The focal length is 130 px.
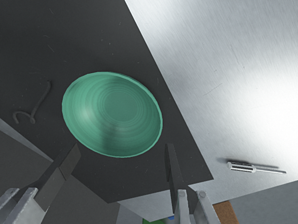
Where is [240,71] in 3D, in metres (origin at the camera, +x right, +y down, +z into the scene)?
(0.145, -0.064, 0.205)

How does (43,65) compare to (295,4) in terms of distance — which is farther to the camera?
(43,65)

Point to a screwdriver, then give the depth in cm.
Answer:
(251, 168), 29.2 cm

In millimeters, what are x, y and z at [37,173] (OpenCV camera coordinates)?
(-430, 238, 498)

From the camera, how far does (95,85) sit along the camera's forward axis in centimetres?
21.5

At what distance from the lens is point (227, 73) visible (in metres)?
0.208

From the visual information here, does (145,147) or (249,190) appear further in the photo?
(249,190)

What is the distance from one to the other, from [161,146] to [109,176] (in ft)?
0.626

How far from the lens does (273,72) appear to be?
20.3 cm

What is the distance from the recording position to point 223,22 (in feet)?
0.577

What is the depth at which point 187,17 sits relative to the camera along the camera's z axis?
0.176 m

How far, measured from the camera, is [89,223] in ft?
1.772

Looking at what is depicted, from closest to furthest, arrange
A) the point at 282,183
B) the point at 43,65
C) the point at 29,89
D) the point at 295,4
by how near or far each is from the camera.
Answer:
the point at 295,4
the point at 43,65
the point at 29,89
the point at 282,183

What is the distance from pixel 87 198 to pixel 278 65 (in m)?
0.768

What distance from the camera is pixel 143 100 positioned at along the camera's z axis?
22.9 centimetres

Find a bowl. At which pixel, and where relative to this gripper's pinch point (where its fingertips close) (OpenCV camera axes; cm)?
(112,114), offset (-4.1, -3.8, 10.8)

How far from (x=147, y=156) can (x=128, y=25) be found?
26.8cm

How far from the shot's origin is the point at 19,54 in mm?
216

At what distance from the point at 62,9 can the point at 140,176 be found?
377 millimetres
